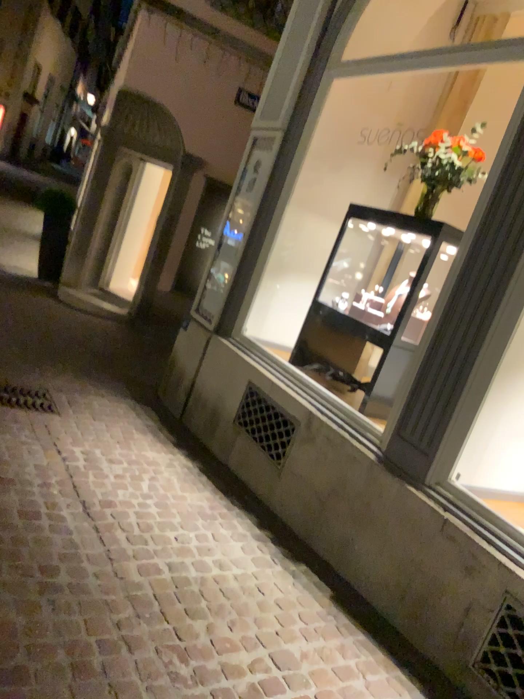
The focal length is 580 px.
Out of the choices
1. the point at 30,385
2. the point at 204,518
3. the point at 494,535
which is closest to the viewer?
the point at 494,535

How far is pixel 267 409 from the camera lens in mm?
3732

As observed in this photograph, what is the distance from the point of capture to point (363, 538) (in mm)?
2799

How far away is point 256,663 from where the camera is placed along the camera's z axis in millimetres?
2055

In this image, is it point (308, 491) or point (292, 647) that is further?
point (308, 491)

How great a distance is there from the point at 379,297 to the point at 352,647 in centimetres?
272

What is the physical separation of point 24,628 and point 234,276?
9.95 ft

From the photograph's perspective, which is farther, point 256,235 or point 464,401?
point 256,235

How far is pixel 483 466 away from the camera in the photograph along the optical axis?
271 centimetres

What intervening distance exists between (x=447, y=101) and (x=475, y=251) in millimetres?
2162

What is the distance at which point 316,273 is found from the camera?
450 cm

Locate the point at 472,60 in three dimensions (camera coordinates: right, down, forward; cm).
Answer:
(105, -141, 292)

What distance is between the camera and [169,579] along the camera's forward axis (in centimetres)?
243

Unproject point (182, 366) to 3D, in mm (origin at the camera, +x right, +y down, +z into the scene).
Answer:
(-634, 194, 4734)

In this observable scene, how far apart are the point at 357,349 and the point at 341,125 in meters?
1.66

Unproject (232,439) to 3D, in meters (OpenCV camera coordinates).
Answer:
(-0.20, 0.67, 3.99)

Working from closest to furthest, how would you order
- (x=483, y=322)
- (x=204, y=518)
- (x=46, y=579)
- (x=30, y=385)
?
(x=46, y=579)
(x=483, y=322)
(x=204, y=518)
(x=30, y=385)

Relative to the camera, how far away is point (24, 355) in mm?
4871

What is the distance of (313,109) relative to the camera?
162 inches

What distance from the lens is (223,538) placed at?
2895 mm

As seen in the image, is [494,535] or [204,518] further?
[204,518]

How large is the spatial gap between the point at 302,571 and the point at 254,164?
304 centimetres

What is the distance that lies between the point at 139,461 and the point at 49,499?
2.81 ft
